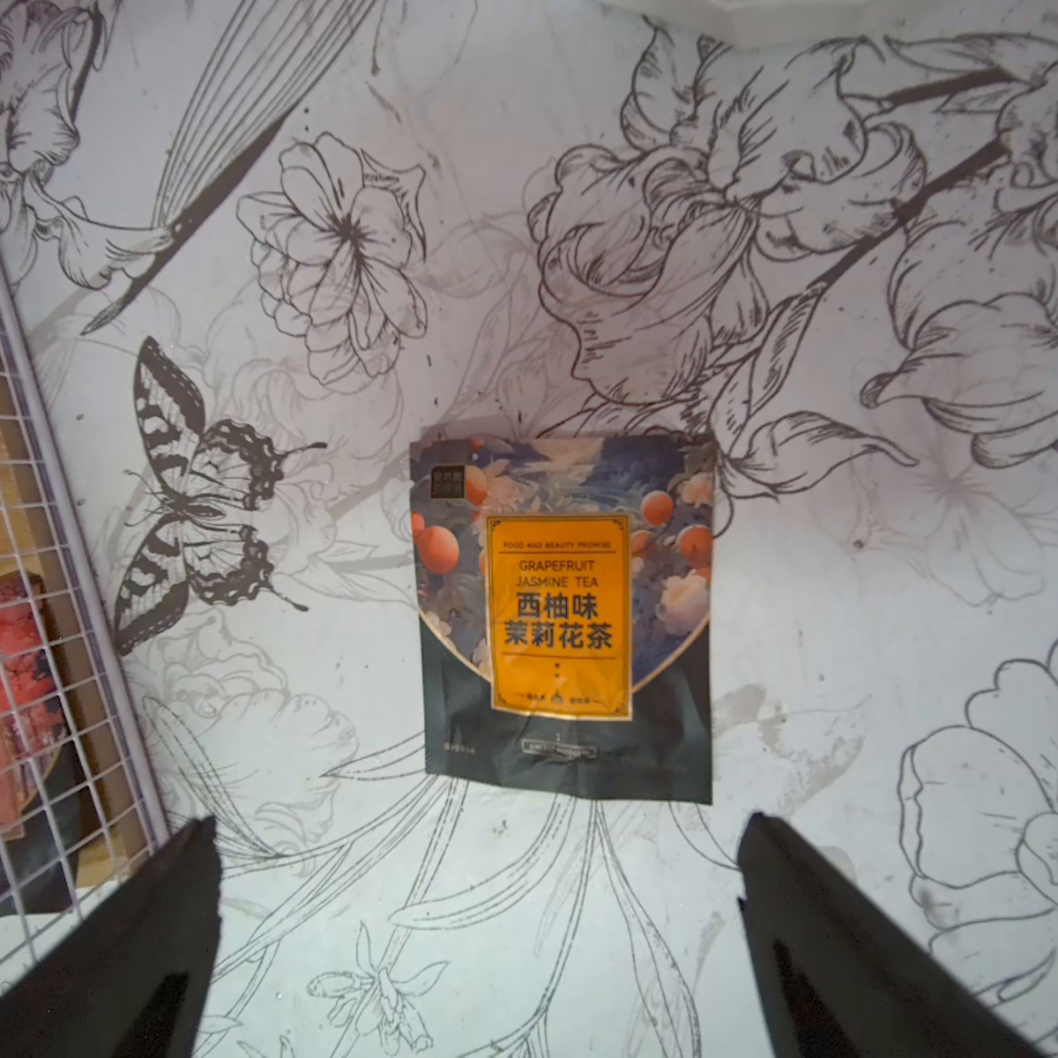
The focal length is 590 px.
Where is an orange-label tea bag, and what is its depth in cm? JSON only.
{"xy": [556, 556], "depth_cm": 15.6}
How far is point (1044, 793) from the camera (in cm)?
14.3
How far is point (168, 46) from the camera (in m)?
0.172
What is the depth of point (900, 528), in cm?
14.5
